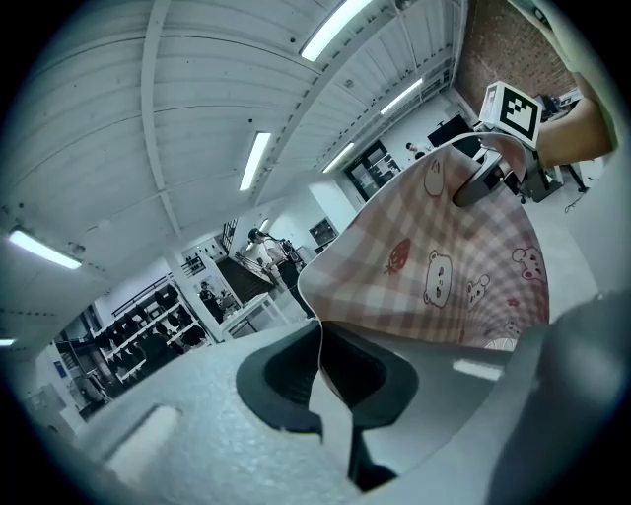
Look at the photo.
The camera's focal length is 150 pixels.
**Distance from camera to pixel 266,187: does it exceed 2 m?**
Yes.

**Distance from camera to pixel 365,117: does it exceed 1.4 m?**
Yes.

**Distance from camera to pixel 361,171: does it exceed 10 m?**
No.

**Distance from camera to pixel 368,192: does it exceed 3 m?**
Yes.

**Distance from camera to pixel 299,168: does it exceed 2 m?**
Yes.

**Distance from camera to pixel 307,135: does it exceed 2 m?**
Yes.

